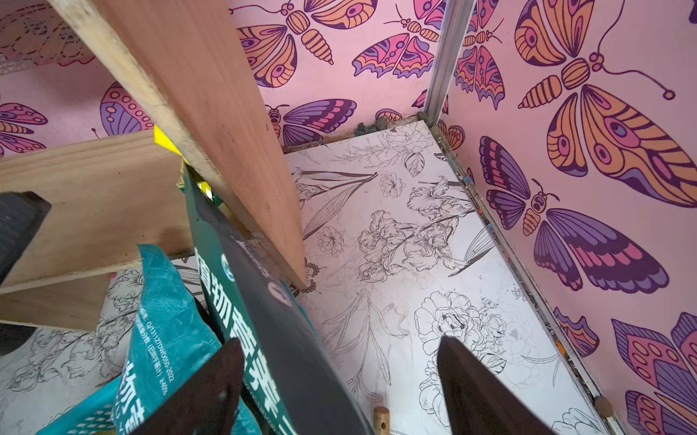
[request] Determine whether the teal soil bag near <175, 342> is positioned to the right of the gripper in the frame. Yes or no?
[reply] no
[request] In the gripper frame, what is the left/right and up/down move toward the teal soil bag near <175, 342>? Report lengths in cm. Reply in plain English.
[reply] It's 14.2 centimetres to the left and 9.5 centimetres down.
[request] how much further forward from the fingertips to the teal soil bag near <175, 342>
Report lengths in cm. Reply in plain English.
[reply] 7.5 centimetres along the approach axis.
